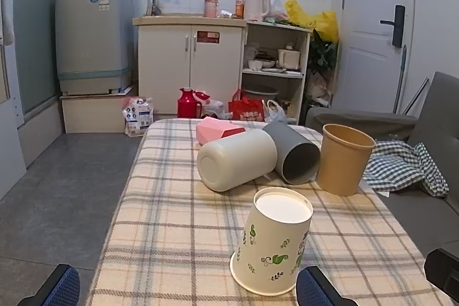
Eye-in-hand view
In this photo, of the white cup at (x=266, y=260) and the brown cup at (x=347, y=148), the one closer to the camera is the white cup.
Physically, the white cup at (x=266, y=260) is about four inches in length.
